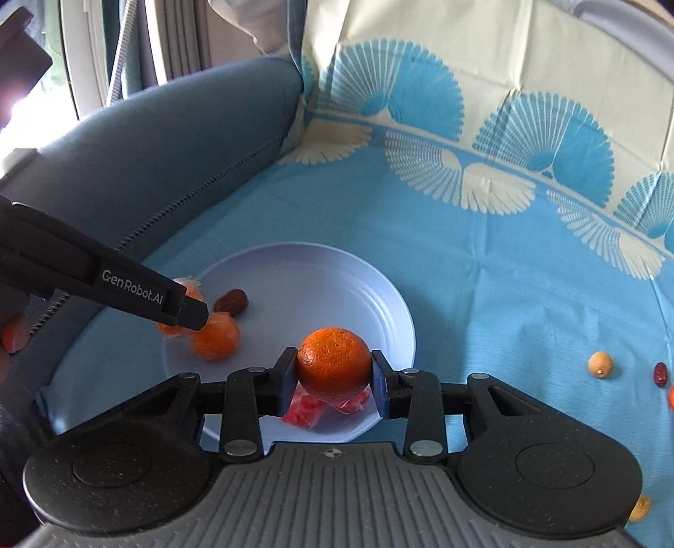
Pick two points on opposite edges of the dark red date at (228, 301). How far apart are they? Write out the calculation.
Real size ≈ 2.3 cm
Edge pixels: (222, 295), (241, 314)
Apparent size = √((241 - 222)² + (314 - 295)²) = 27 px
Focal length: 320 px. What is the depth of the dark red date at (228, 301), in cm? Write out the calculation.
Depth = focal length · real size / apparent size = 320 · 2.3 / 27 = 27.3 cm
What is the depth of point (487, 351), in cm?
25.0
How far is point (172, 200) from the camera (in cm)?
32.9
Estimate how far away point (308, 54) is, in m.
0.473
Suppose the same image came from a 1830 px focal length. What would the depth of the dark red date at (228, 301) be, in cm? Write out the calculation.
Depth = focal length · real size / apparent size = 1830 · 2.3 / 27 = 155.9 cm
